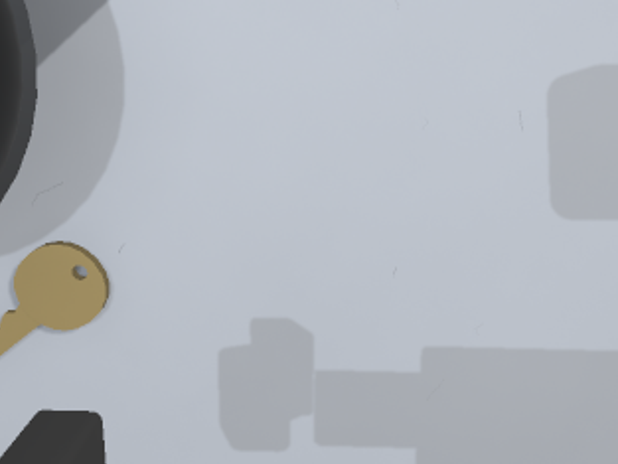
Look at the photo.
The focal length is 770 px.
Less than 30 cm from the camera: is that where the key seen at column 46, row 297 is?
Yes.
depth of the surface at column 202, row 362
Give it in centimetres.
21.0 cm.
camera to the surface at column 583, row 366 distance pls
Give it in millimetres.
203 mm.
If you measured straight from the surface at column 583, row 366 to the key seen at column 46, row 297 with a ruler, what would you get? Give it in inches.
5.6 in.
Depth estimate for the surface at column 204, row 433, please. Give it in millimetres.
216 mm.
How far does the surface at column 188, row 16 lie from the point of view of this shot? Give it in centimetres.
18.5 cm.
